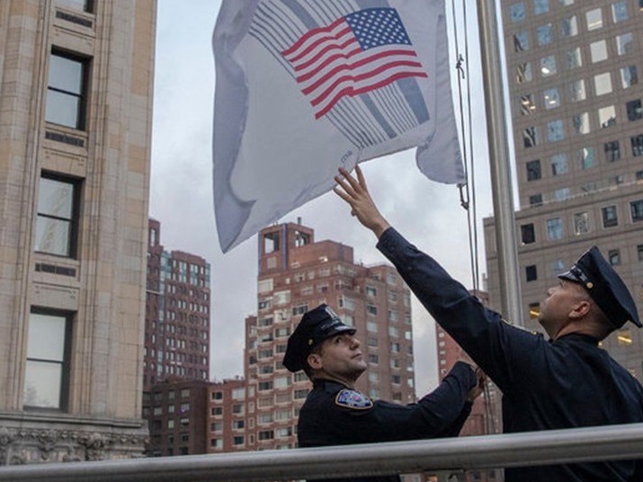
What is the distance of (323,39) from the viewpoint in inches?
284

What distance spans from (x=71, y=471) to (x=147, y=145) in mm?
22276

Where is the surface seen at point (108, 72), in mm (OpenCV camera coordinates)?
(-5656, -4472, 24360)

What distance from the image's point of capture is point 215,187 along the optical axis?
23.1 ft

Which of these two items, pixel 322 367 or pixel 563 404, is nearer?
pixel 563 404

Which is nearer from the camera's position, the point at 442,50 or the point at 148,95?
the point at 442,50

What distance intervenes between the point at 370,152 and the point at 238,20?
1654 millimetres

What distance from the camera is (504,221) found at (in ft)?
20.5

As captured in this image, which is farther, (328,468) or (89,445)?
(89,445)

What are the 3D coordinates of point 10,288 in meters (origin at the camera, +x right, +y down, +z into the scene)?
(-7.25, 1.11, 21.51)

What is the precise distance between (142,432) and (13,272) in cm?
495

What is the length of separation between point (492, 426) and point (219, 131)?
2.95m

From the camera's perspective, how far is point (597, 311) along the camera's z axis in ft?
12.6

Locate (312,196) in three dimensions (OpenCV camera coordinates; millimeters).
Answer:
(-69, -325, 6831)

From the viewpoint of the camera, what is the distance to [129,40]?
986 inches

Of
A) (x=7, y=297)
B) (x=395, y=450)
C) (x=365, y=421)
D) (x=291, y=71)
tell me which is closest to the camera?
(x=395, y=450)

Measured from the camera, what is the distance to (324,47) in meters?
7.19

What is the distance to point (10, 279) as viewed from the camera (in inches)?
848

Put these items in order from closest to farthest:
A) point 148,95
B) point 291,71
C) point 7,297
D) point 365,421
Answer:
1. point 365,421
2. point 291,71
3. point 7,297
4. point 148,95

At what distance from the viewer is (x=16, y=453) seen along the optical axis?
2078cm

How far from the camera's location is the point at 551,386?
140 inches

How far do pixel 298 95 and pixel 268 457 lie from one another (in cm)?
433

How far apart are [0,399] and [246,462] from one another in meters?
19.2
